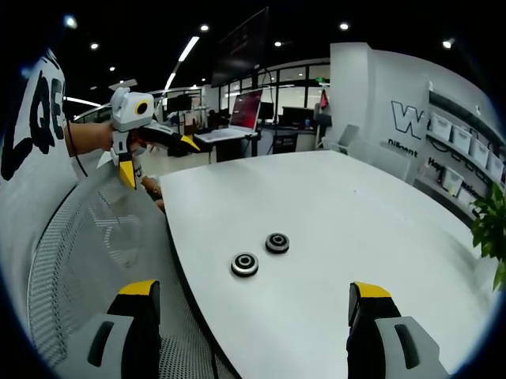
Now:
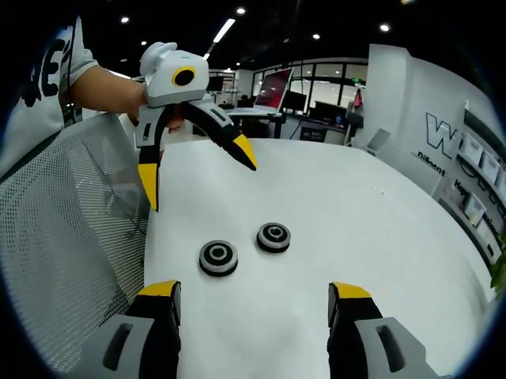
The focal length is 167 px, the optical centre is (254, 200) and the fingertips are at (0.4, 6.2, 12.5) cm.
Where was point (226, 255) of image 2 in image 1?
[250, 261]
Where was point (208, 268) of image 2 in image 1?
[238, 271]
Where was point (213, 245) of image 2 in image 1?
[241, 255]
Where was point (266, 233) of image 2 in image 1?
[271, 241]
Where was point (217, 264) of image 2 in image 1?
[244, 268]
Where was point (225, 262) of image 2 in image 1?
[250, 266]
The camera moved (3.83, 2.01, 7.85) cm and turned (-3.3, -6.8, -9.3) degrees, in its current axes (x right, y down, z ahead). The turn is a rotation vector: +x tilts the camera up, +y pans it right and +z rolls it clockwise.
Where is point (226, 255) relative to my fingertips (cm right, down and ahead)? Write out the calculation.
Match in image 1: (250, 261)
Lens distortion: small
Without the rotation = (250, 261) rotated by (3.3, 6.8, 9.3) degrees = (261, 251)
Parallax in x = 261 − 226 = 35 px
Pixels from centre = 261 − 254 = 7 px
Depth = (focal length × move right − pixels from centre × move ahead) / parallax = (167 × 3.83 − 7 × 7.85) / 35 = (639.61 − 54.95) / 35 = 584.66 / 35 = 16.7 cm
Right of the camera ≈ -3.0 cm
Down from the camera ≈ 5.8 cm
From the fingertips = (right, down, depth) − fingertips = (-3.0, 5.8, 16.7) − (0.4, 6.2, 12.5) = (-3.4, -0.4, 4.2) cm
Between the fingers? no
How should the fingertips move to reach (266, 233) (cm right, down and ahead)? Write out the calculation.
Match in image 1: (271, 241)
Lens distortion: small
Without the rotation = (271, 241) rotated by (3.3, 6.8, 9.3) degrees = (285, 235)
Parallax in x = 285 − 266 = 19 px
Pixels from centre = 285 − 254 = 31 px
Depth = (focal length × move right − pixels from centre × move ahead) / parallax = (167 × 3.83 − 31 × 7.85) / 19 = (639.61 − 243.35) / 19 = 396.26 / 19 = 20.9 cm
Right of the camera = (x − centre x) × depth / focal length = (266 − 254) × 20.9 / 167 = 1.5 cm
Down from the camera = (y − centre y) × depth / focal length = (233 − 200) × 20.9 / 167 = 4.1 cm
From the fingertips = (right, down, depth) − fingertips = (1.5, 4.1, 20.9) − (0.4, 6.2, 12.5) = (1.1, -2.1, 8.4) cm
Between the fingers? no
